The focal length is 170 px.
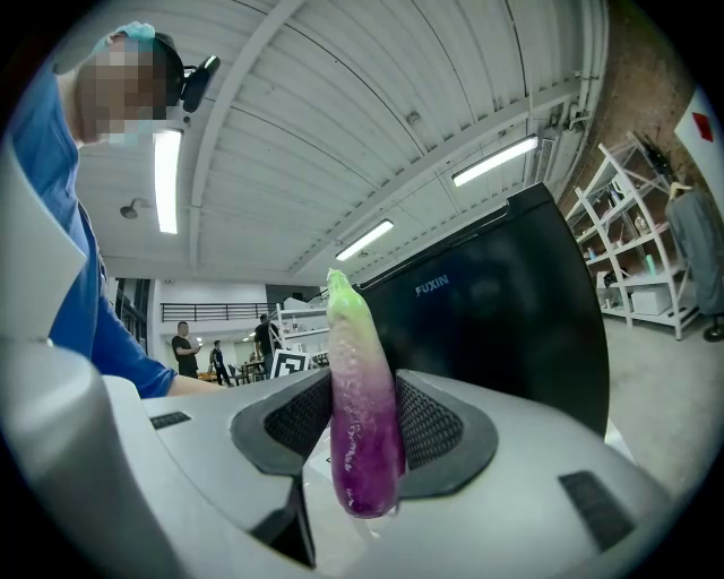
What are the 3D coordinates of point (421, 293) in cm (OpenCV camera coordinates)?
(8.5, 0.9, 25.6)

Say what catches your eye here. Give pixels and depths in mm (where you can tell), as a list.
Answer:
- eggplant (363,407): 84 mm
- fridge (497,327)

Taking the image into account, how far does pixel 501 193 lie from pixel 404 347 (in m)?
4.06

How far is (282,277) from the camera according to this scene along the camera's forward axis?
11.883ft

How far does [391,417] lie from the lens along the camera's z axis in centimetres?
8.5

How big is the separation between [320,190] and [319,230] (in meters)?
0.82

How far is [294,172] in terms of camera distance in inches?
61.41

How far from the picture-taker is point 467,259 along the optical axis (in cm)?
21.1

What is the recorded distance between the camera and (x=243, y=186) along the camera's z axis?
147.5 centimetres

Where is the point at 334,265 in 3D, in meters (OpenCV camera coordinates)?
(-0.733, -0.518, 3.913)

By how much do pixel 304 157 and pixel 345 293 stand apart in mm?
1967

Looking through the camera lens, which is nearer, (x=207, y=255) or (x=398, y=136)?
(x=398, y=136)

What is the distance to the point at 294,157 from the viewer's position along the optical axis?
1.40 meters

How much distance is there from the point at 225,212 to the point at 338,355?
2.54m

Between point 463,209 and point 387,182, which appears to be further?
point 463,209

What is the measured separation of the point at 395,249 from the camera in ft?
13.40

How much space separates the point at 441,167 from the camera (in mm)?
1925

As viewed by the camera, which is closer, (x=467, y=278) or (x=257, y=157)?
(x=467, y=278)
